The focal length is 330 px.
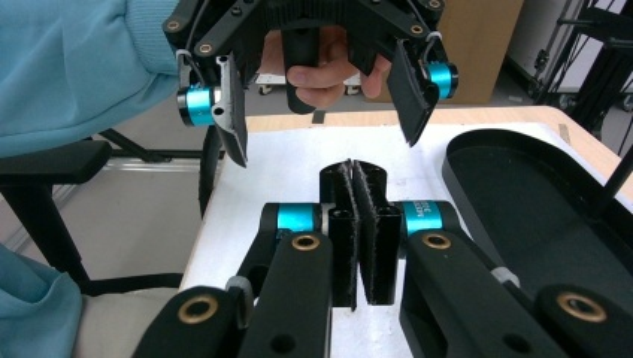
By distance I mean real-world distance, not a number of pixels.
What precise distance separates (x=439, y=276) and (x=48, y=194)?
2.134ft

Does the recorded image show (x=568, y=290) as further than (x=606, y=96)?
No

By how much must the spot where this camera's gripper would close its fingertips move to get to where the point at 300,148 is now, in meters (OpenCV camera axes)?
(-0.032, -0.052, 0.380)

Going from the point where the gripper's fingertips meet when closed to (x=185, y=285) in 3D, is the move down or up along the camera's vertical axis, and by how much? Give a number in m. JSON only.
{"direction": "down", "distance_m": 0.100}

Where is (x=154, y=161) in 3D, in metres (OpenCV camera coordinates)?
(-0.801, -0.083, 1.605)

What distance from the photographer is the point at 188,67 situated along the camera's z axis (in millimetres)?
147

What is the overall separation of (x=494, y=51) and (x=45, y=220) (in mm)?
1991

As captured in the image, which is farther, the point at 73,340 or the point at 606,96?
the point at 606,96

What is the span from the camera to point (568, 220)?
0.360 metres

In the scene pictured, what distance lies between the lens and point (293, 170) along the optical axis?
451 mm

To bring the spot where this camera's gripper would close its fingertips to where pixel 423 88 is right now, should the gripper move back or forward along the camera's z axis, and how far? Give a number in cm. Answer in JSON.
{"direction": "forward", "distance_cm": 3.3}

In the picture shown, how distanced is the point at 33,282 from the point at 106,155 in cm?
19.8

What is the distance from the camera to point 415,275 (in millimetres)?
67

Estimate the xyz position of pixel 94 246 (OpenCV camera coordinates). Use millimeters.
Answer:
(-846, 261, 1232)

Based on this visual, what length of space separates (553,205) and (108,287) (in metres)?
0.704

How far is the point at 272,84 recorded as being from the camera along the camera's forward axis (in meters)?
2.211

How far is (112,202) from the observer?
1419 millimetres

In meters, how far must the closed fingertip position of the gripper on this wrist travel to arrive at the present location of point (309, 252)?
0.048

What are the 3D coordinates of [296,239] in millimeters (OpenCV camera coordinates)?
(-4, 13, 70)

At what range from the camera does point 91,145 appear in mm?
499

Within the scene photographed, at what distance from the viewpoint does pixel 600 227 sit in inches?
13.67

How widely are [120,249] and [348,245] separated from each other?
137.6cm

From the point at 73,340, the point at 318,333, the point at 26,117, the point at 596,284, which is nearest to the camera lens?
the point at 318,333

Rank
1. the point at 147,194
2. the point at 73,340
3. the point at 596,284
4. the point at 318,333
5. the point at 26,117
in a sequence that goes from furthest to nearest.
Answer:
the point at 147,194
the point at 73,340
the point at 596,284
the point at 26,117
the point at 318,333

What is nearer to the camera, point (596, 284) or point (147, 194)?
point (596, 284)

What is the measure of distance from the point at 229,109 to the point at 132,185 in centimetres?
157.8

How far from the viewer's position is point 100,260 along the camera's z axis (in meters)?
1.182
